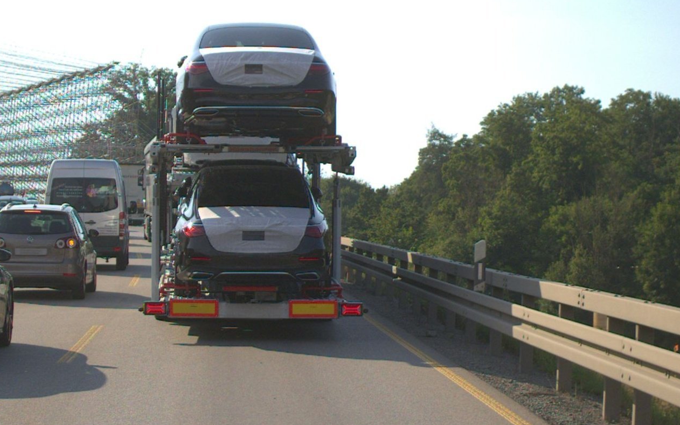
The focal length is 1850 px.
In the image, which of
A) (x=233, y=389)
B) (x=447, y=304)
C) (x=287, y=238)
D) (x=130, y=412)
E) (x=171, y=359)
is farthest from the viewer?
(x=447, y=304)

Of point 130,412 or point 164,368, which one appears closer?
point 130,412

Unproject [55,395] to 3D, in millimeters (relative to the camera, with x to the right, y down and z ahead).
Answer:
(-2326, 1487, 15023)

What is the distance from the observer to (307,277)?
20.8 metres

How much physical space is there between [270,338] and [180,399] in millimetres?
6710

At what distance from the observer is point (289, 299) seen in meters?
22.7

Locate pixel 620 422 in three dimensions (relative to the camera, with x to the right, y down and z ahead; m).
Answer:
(2.15, 1.60, 14.25)

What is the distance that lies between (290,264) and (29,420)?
31.5 ft

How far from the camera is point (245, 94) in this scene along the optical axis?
20619 millimetres

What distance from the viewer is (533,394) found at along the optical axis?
1589 centimetres

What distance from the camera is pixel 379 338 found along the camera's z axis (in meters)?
21.9

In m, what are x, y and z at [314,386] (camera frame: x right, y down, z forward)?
(-0.22, 1.50, 15.99)

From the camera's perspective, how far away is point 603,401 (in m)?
15.9

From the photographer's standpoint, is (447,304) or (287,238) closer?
(287,238)

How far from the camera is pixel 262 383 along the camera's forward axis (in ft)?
53.2

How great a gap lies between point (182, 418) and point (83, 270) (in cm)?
1676

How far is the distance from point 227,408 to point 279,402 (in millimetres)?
743

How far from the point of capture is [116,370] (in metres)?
17.3

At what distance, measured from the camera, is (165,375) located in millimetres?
16967

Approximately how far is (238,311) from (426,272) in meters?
6.03

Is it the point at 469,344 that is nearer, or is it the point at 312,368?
the point at 312,368

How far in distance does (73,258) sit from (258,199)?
960cm

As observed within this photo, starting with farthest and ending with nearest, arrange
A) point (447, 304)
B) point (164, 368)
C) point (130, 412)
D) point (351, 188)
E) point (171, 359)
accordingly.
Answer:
1. point (447, 304)
2. point (351, 188)
3. point (171, 359)
4. point (164, 368)
5. point (130, 412)
